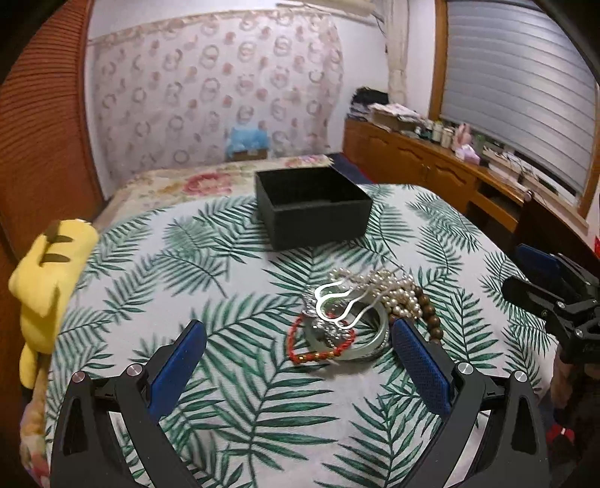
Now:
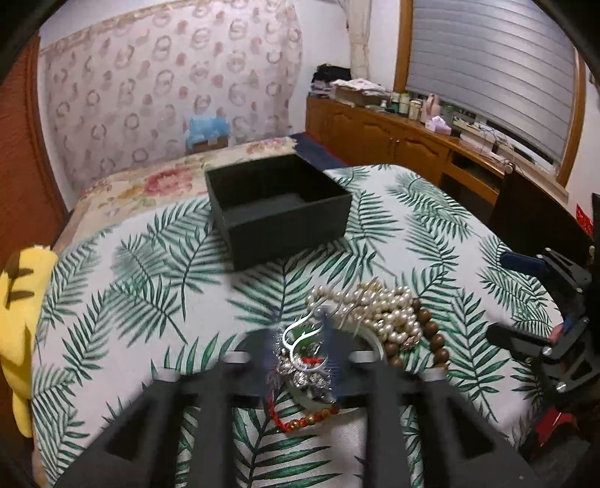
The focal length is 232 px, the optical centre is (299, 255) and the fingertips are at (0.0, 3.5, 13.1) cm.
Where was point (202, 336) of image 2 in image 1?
[240, 293]
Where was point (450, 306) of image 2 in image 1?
[449, 299]
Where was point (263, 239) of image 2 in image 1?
[300, 226]
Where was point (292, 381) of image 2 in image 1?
[313, 326]
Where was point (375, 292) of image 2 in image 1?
[385, 277]
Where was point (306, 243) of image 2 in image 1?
[333, 237]
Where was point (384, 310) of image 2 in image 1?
[391, 289]
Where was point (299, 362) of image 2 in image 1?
[321, 313]
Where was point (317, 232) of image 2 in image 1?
[343, 228]
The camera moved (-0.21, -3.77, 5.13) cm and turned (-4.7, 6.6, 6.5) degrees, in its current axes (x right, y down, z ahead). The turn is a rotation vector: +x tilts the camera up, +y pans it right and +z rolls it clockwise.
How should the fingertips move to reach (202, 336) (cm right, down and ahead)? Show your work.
Same point in image 1: (240, 293)
Lens distortion: too large to triangulate
Depth by eye ≈ 16.7 cm
Right of the camera ≈ -7.9 cm
Down from the camera ≈ 6.5 cm
Offset = (right, down, depth) - fingertips = (-7.9, 6.5, 16.7) - (0.0, 3.5, 13.1) = (-7.9, 3.0, 3.6) cm
Between the fingers? no
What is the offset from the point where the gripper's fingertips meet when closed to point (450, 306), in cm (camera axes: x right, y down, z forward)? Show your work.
Same point in image 1: (449, 299)
Lens distortion: too large to triangulate
Depth by eye ≈ 19.6 cm
Right of the camera ≈ 15.4 cm
Down from the camera ≈ 5.2 cm
Offset = (right, down, depth) - fingertips = (15.4, 5.2, 19.6) - (0.0, 3.5, 13.1) = (15.4, 1.7, 6.5) cm
Between the fingers? no
